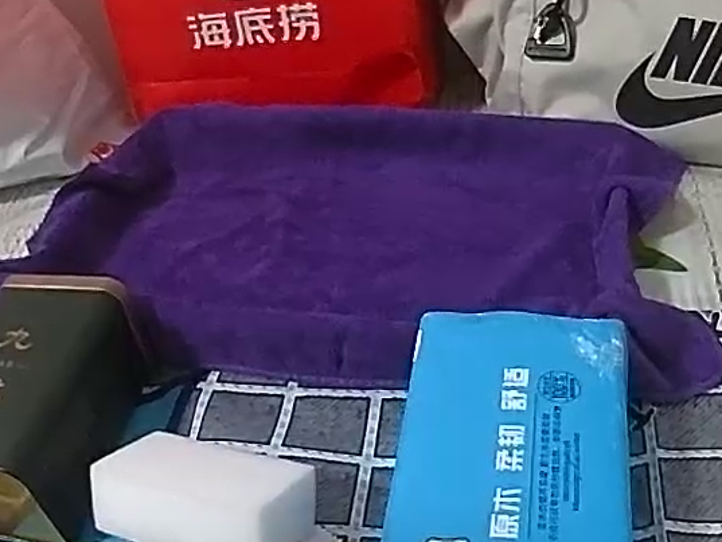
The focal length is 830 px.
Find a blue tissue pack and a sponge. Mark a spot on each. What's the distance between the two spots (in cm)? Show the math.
Blue tissue pack: pixel (518, 482), depth ~ 28.5 cm
Sponge: pixel (202, 495), depth ~ 30.1 cm
Gap in the image plane ~ 12.1 cm
Depth gap = 30.1 - 28.5 = 1.6 cm
Distance = sqrt(gap in the image plane**2 + depth gap**2) = sqrt(12.1**2 + 1.6**2) = 12.2 cm
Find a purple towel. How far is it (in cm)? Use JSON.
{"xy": [356, 240], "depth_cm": 48.2}
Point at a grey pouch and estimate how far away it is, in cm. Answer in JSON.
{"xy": [706, 24], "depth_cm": 48.5}
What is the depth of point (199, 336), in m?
0.396
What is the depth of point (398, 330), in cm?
37.6
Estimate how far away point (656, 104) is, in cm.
50.8
